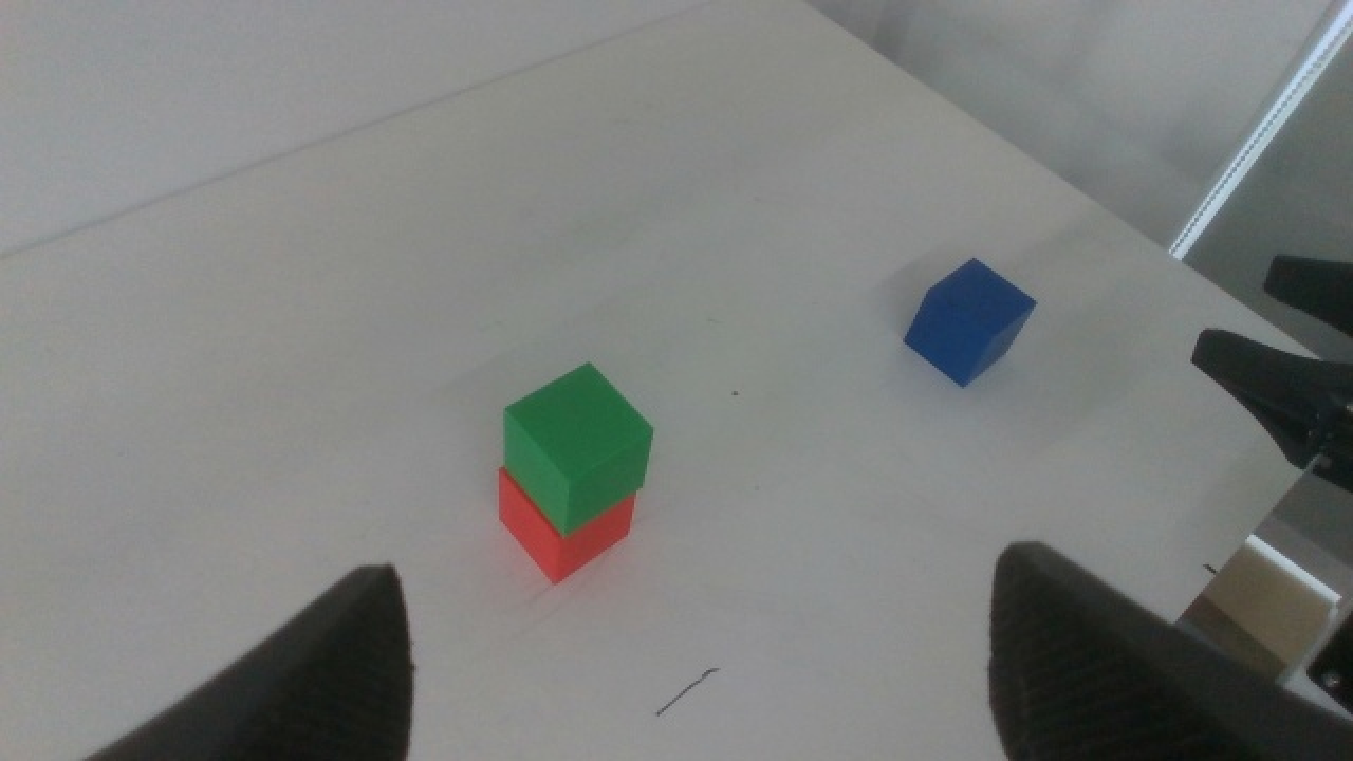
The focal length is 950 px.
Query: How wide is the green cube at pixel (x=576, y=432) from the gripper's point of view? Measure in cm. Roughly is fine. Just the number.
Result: 7
